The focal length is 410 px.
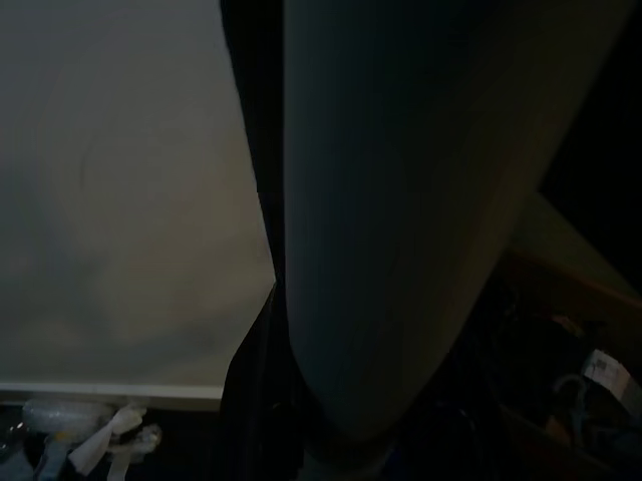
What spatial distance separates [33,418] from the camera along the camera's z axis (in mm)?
623

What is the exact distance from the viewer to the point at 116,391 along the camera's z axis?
0.620m

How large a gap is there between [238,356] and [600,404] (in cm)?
81.9

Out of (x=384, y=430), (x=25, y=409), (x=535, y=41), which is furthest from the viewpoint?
(x=25, y=409)

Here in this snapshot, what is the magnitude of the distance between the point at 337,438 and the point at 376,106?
0.057 metres

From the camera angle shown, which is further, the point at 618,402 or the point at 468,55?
the point at 618,402

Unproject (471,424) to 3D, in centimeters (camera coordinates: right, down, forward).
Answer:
(2.4, 3.0, 6.5)

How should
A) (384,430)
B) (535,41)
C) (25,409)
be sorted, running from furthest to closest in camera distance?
(25,409), (384,430), (535,41)

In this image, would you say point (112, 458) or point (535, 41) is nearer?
point (535, 41)

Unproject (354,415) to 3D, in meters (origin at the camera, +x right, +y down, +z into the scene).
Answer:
(0.005, 0.030, 0.068)

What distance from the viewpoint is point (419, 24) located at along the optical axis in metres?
0.048

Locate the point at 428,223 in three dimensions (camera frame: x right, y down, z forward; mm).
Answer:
(14, -2, 56)

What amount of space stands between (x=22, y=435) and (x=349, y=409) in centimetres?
77.9

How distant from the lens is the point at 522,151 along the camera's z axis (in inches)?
2.05

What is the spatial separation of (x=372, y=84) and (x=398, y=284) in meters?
0.028

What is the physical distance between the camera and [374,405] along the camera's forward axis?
6.6 cm

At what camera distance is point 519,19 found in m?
0.047

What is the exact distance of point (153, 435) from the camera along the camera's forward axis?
0.656m

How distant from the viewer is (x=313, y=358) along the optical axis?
0.065 m

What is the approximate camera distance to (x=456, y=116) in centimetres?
5.0

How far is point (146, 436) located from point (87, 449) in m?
0.083

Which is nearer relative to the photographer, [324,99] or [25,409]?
[324,99]
